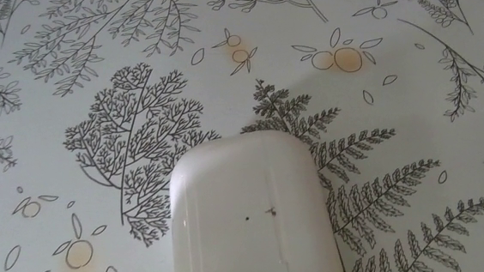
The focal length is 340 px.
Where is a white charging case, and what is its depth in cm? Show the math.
Location: (256, 235)
Edges: (173, 253), (330, 225)
Size in pixels = √((330 − 173)² + (253 − 225)²) = 159 px
Physical size ≈ 4.3 cm
Depth = focal length × physical size / size in pixels = 340 × 4.3 / 159 = 9.2 cm
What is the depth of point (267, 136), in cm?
9.9
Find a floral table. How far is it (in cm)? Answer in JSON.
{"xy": [102, 80], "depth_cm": 13.7}
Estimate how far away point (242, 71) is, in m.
0.135
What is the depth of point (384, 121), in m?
0.122
